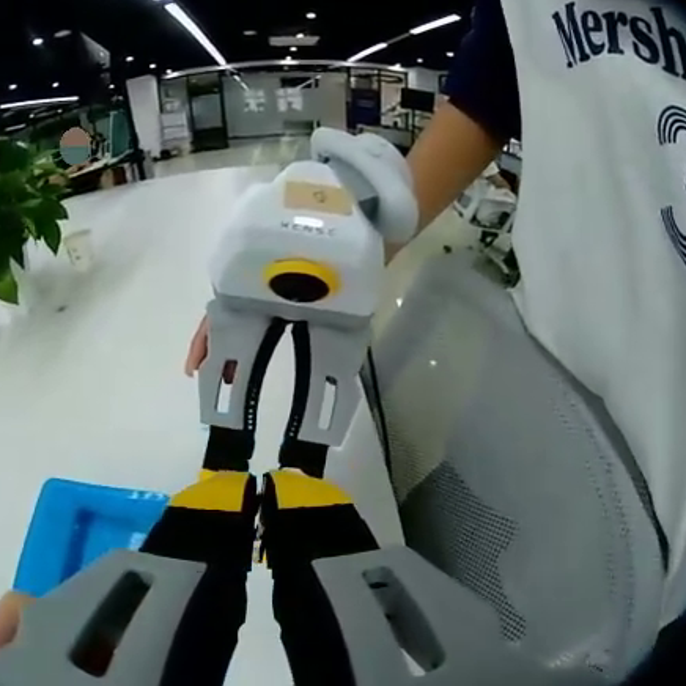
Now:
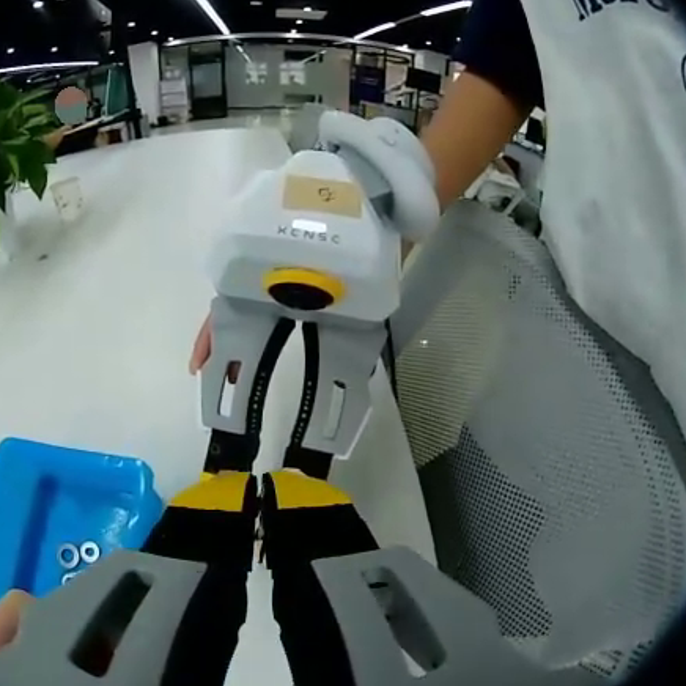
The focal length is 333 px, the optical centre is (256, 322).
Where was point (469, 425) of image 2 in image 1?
[446, 454]
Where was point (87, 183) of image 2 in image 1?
[97, 232]
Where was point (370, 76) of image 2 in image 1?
[365, 98]
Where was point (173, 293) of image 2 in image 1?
[184, 346]
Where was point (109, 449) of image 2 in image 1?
[136, 485]
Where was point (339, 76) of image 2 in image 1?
[335, 100]
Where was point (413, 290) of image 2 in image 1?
[395, 337]
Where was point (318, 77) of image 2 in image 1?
[315, 103]
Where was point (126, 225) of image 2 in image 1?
[137, 277]
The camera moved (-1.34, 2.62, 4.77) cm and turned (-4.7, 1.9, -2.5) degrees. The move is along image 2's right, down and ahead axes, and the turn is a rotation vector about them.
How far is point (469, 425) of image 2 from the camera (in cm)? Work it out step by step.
Same point in image 1: (446, 454)
Lens distortion: too large to triangulate
Estimated depth ~ 22.5 cm
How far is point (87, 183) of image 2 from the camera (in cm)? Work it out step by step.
Same point in image 1: (97, 232)
Lens distortion: too large to triangulate
Estimated depth ~ 82.2 cm
